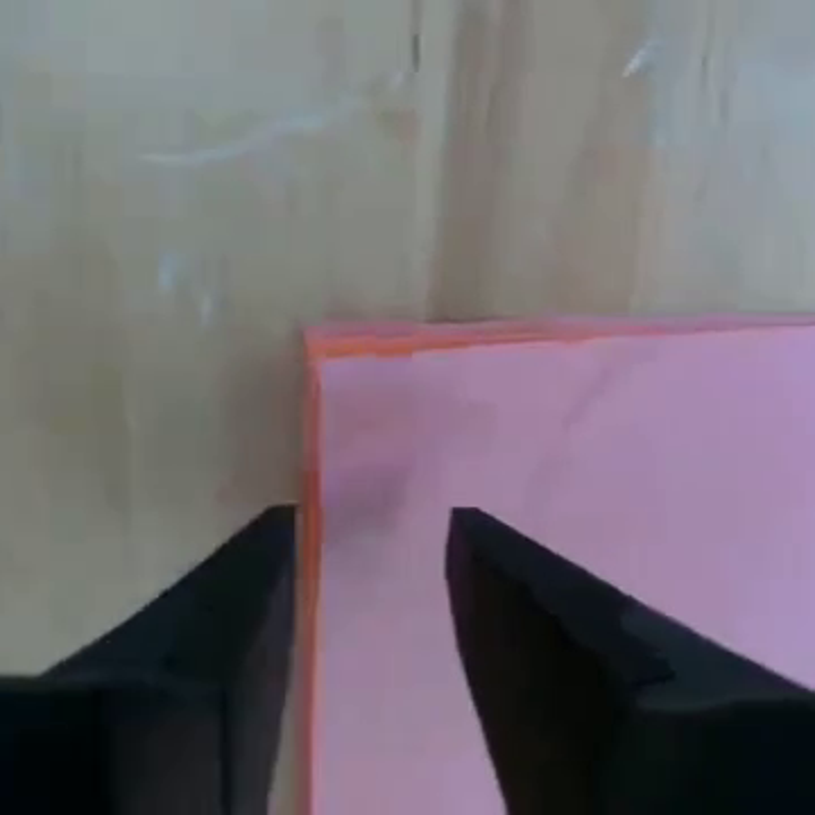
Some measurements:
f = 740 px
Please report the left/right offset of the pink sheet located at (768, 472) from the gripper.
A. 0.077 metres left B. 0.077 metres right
B
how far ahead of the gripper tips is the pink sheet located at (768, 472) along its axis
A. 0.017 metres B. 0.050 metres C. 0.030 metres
C
